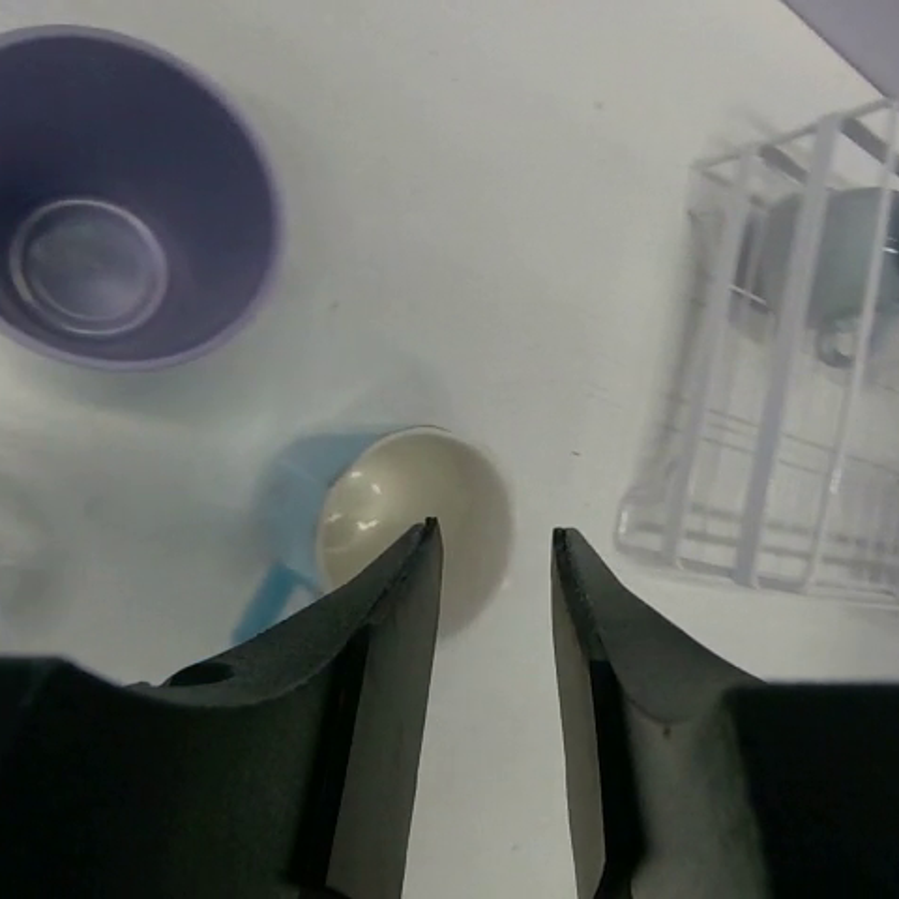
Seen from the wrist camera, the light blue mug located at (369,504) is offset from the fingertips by 7 centimetres to the left.
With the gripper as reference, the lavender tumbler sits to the left.
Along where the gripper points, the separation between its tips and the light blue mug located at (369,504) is 13 centimetres.
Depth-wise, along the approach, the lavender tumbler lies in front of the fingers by 18 centimetres.
